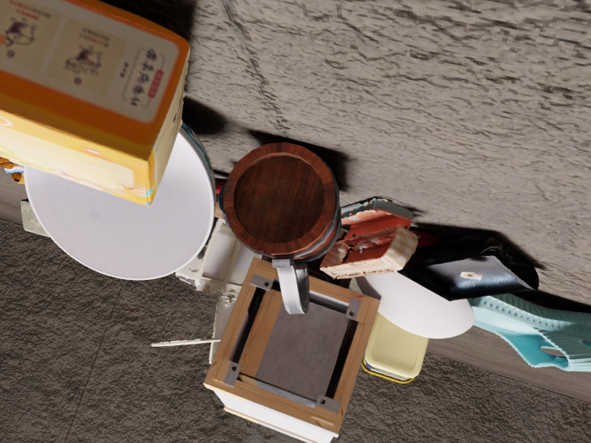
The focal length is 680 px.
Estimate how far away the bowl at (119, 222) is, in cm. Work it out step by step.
Endpoints: (39, 223), (213, 176)
Actual span ≈ 13.7 cm
Span in the image = √((213 − 39)² + (223 − 176)²) = 180 px
Depth = focal length × actual span ÷ span in the image = 680 × 13.7 ÷ 180 = 51.8 cm
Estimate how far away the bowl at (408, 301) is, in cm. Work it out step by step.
Endpoints: (356, 279), (471, 326)
Actual span ≈ 13.4 cm
Span in the image = √((471 − 356)² + (326 − 279)²) = 124 px
Depth = focal length × actual span ÷ span in the image = 680 × 13.4 ÷ 124 = 73.5 cm
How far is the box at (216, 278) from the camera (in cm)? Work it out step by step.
Endpoints: (221, 215), (165, 347)
Actual span ≈ 17.0 cm
Span in the image = √((221 − 165)² + (347 − 215)²) = 143 px
Depth = focal length × actual span ÷ span in the image = 680 × 17.0 ÷ 143 = 80.8 cm
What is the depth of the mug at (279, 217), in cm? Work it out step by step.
Endpoints: (288, 143), (288, 314)
Actual span ≈ 13.0 cm
Span in the image = 314 − 143 = 171 px
Depth = focal length × actual span ÷ span in the image = 680 × 13.0 ÷ 171 = 51.7 cm
